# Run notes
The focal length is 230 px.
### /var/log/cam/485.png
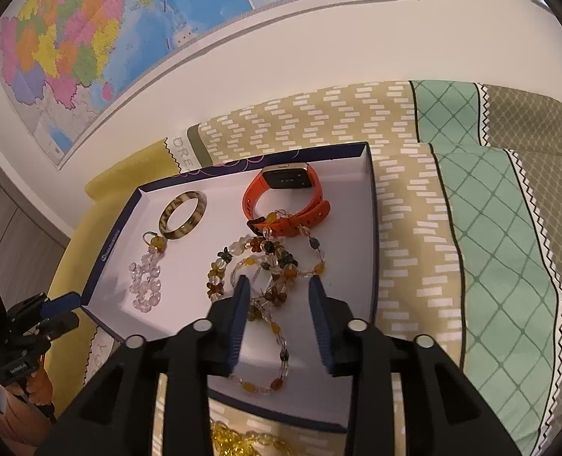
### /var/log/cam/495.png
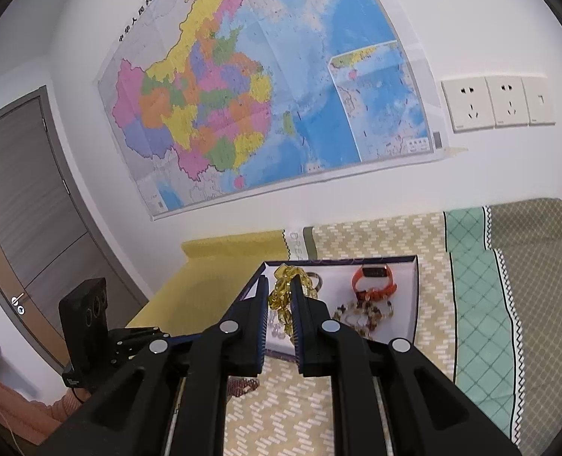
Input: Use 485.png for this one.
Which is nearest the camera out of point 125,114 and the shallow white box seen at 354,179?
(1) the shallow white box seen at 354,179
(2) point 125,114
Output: (1)
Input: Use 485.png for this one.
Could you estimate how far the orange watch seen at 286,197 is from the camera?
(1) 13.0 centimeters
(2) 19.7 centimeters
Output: (2)
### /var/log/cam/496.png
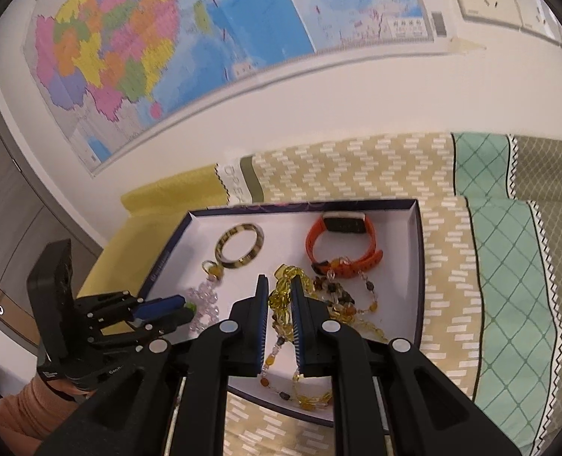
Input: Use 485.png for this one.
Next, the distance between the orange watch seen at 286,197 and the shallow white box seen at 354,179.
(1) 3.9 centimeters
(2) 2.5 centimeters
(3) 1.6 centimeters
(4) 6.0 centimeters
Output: (4)
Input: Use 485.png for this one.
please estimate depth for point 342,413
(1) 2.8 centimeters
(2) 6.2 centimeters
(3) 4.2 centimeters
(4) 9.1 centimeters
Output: (4)
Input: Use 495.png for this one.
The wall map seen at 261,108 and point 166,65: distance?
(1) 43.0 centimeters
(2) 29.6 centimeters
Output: (2)
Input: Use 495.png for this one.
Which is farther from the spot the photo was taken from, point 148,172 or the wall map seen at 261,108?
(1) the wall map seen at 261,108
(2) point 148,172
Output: (2)
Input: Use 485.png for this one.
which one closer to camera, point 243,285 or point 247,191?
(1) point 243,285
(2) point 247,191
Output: (1)
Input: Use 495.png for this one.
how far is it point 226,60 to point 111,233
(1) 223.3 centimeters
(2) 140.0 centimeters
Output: (2)
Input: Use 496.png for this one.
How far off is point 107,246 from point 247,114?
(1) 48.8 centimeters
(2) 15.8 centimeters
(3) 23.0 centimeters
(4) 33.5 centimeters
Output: (1)
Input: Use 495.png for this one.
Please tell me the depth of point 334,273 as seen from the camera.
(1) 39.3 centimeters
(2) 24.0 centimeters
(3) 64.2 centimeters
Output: (1)
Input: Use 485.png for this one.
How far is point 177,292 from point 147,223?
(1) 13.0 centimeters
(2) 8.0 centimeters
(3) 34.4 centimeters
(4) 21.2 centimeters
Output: (1)
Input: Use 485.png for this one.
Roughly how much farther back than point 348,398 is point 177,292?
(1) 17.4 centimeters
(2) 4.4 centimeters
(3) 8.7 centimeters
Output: (3)
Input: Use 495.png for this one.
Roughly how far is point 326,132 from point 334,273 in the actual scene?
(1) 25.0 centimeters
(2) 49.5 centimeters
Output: (1)
